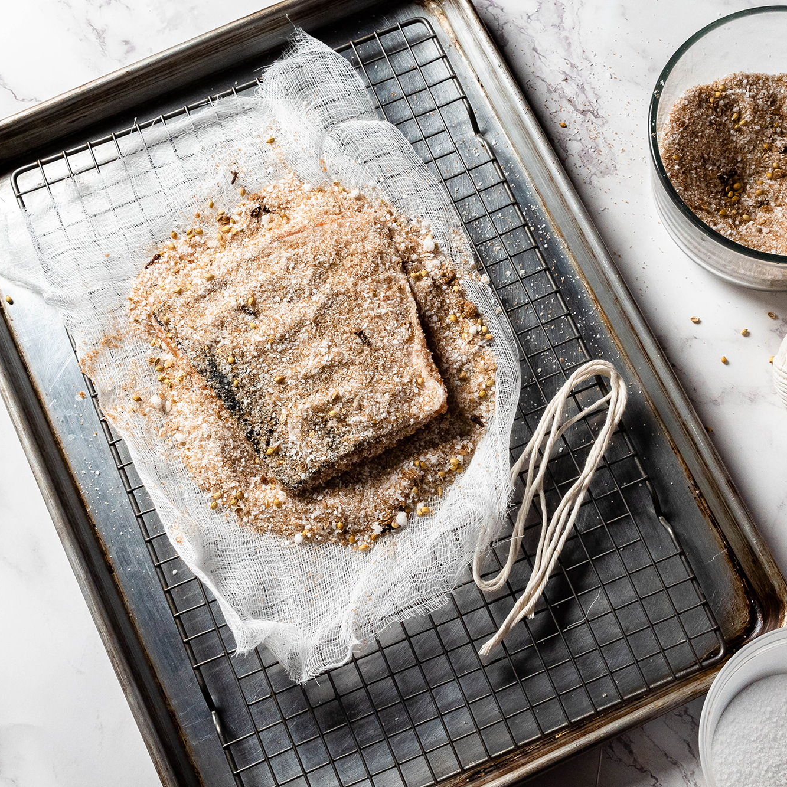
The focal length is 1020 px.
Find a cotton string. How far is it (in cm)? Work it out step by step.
Location: (535, 486)
Edge pixels: (486, 653), (601, 361)
Size in the image = √((601 − 486)² + (653 − 361)²) = 314 px
Real size ≈ 16.8 cm
Distance from the camera = focal length × real size / size in the image = 1020 × 16.8 / 314 = 54.6 cm
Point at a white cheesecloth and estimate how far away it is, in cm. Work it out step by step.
Location: (100, 278)
Edge pixels: (170, 122), (369, 637)
Size in the image = √((369 − 170)² + (637 − 122)²) = 552 px
Real size ≈ 30.9 cm
Distance from the camera = focal length × real size / size in the image = 1020 × 30.9 / 552 = 57.1 cm
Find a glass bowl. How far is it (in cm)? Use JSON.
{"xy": [781, 56], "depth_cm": 60.1}
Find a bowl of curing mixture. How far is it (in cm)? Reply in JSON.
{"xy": [786, 146], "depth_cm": 59.0}
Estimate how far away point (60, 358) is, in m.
0.581
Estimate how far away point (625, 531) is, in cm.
56.3
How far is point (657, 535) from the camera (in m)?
0.563
